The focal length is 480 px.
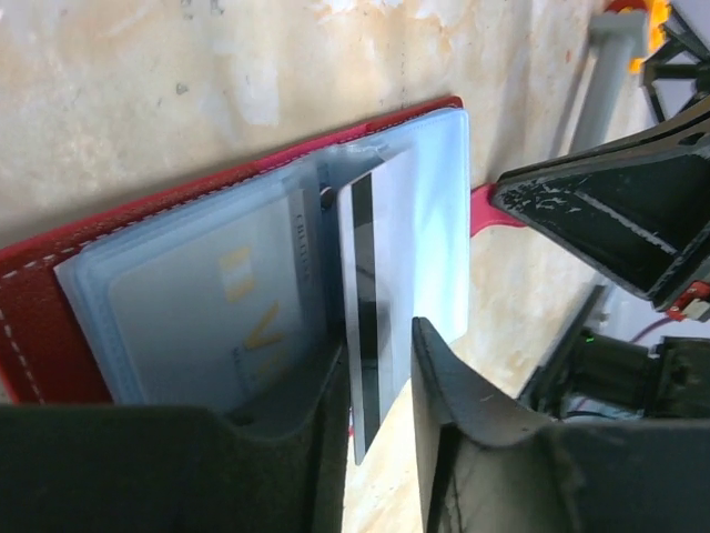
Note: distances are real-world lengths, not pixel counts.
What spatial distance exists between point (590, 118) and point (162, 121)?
26.8 cm

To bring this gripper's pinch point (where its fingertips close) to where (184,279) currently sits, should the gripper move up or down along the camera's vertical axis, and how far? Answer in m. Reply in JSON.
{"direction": "up", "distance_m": 0.017}

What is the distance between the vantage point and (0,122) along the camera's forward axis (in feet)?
0.249

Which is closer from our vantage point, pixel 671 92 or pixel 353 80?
pixel 353 80

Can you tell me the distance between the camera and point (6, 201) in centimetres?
7.9

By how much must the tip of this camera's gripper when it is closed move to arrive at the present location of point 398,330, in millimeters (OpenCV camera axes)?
(5, 2, 9)

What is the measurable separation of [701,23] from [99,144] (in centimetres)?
64.6

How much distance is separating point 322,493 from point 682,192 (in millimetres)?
175

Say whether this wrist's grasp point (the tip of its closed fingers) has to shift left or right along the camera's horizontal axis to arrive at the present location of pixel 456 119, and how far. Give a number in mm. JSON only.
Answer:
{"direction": "right", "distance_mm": 27}

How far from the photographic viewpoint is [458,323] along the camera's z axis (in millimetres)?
201

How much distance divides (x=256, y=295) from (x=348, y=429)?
5.6 centimetres

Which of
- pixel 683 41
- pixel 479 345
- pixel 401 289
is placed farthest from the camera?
pixel 683 41

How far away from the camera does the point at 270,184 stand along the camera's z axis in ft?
0.357

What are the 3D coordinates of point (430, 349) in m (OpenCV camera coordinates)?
(0.018, 0.020, 0.114)

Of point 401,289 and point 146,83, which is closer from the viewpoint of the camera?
point 146,83

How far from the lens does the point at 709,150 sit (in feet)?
0.548

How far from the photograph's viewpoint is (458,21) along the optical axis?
171mm

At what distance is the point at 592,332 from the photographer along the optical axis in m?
0.435

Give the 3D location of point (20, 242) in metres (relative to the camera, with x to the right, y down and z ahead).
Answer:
(-0.055, -0.004, 0.081)

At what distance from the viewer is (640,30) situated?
0.280 metres

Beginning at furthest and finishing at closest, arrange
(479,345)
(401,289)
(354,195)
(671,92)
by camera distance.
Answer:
(671,92) > (479,345) > (401,289) > (354,195)

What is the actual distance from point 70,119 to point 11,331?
0.036 metres

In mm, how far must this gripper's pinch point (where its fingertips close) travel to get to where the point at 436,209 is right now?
48

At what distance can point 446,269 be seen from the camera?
0.183 metres

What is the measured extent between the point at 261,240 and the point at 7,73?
0.169ft

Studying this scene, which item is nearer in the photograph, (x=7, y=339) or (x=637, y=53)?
(x=7, y=339)

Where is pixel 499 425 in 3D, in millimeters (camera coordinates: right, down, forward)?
(21, 23, 69)
